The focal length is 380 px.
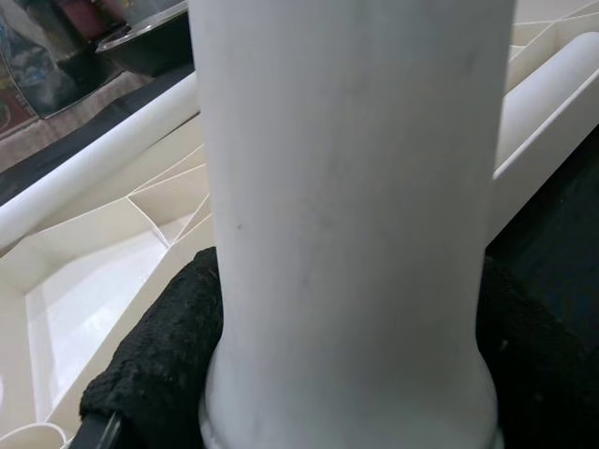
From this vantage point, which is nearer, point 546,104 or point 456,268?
point 456,268

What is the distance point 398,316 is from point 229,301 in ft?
0.089

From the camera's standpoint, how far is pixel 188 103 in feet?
1.167

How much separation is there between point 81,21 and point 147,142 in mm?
738

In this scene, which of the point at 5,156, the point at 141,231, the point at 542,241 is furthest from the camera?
the point at 5,156

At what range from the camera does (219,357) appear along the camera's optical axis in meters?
0.064

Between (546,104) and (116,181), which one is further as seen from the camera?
(116,181)

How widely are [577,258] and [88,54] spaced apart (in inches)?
40.01

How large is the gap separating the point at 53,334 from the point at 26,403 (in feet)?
0.156

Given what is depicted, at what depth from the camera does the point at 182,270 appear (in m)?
0.074

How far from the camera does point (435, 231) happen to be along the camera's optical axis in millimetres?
58

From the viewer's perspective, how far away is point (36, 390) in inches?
7.44

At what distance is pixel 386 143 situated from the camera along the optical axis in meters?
0.051

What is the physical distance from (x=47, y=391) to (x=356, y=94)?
21.4 centimetres

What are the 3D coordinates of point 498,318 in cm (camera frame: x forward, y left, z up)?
(6.6, -3.4, -1.7)

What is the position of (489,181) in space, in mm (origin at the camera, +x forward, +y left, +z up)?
(62, -30, 7)

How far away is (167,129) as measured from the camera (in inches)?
13.57

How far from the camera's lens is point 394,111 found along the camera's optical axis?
5.0cm

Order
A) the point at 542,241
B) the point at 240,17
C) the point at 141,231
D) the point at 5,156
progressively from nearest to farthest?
1. the point at 240,17
2. the point at 542,241
3. the point at 141,231
4. the point at 5,156

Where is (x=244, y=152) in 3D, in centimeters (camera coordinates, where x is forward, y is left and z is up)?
(5.7, 0.9, 1.0)

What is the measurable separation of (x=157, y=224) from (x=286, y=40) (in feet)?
0.822

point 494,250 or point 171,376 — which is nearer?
point 171,376

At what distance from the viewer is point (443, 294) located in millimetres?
62
